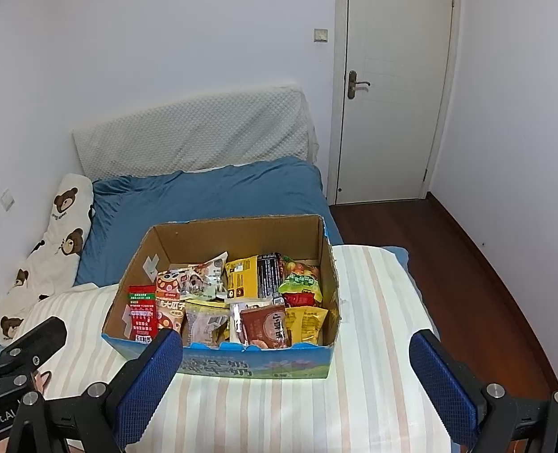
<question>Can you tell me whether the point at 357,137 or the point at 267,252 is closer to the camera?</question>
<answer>The point at 267,252.</answer>
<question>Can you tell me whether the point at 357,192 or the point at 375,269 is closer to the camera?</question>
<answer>The point at 375,269.</answer>
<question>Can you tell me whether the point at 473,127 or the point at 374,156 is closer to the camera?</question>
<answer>The point at 473,127.</answer>
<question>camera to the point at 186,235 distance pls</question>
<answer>51 centimetres.</answer>
